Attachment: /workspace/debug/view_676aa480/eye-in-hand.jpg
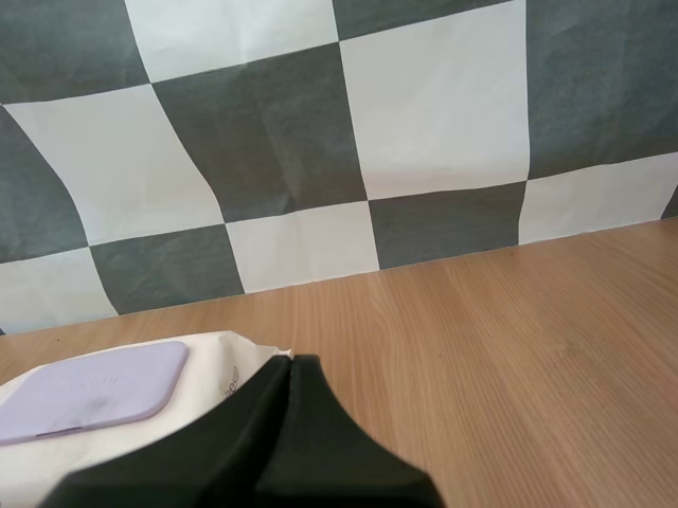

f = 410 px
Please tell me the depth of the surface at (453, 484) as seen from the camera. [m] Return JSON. {"result_m": 0.235}
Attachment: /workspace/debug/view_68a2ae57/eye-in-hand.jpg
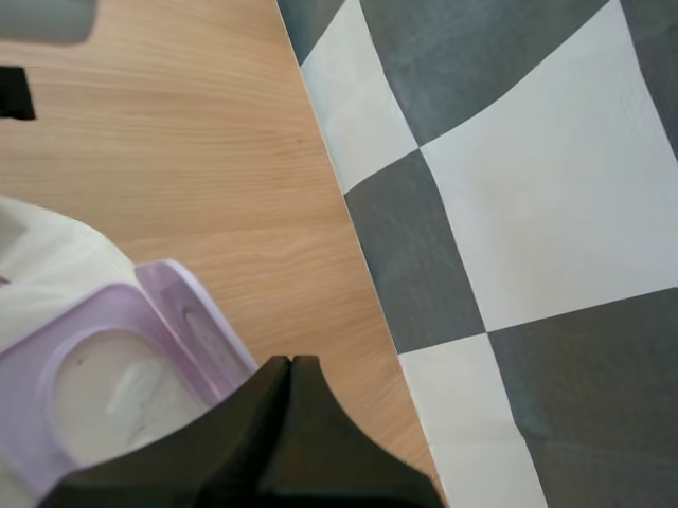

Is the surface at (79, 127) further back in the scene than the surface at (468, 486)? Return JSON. {"result": false}
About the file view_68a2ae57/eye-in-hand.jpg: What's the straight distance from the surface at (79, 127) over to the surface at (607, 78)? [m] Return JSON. {"result_m": 0.307}
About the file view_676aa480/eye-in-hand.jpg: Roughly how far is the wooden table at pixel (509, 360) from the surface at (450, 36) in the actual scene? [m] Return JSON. {"result_m": 0.265}
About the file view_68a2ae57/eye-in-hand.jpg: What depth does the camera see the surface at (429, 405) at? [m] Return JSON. {"result_m": 0.341}
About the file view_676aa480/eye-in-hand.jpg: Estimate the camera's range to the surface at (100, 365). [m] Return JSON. {"result_m": 0.266}
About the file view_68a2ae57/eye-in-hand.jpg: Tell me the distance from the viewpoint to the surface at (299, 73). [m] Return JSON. {"result_m": 0.399}
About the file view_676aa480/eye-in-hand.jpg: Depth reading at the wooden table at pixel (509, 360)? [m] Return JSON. {"result_m": 0.314}
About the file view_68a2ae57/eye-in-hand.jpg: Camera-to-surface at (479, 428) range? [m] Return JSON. {"result_m": 0.311}
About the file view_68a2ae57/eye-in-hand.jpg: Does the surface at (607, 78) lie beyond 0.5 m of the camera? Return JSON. {"result": false}
